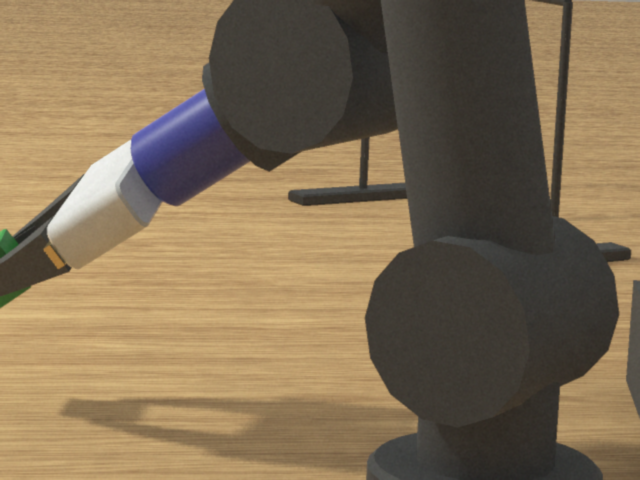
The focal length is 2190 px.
From this vantage point, how far off is the spot at 426,139?
Roughly 122 cm.
Okay, how far behind the spot at 377,426 does the spot at 295,318 sit?
The spot at 295,318 is farther by 28 cm.
depth from camera for the spot at 184,369
Around 157 cm.
Which is the closer of the two, the spot at 242,387 or the spot at 396,301?
It looks like the spot at 396,301 is nearer.
Checking: how far is the spot at 572,401 from my camera right now?
Somewhere near 154 cm.
Give the 3D distance separating the spot at 242,387 and the spot at 377,426.
My estimate is 12 cm.
